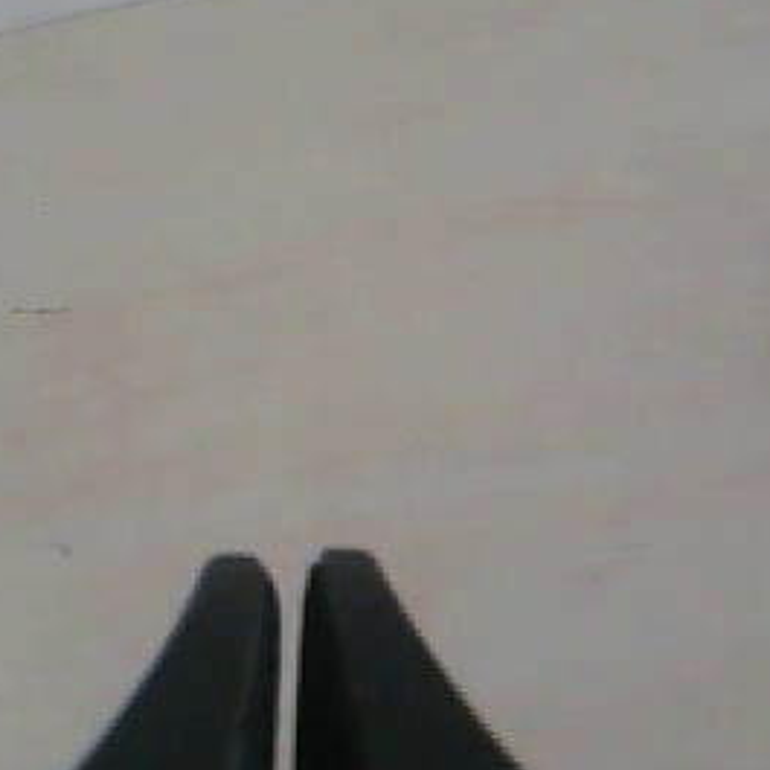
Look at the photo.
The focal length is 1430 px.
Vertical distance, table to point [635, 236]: 0.0 cm
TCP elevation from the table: 17.1 cm
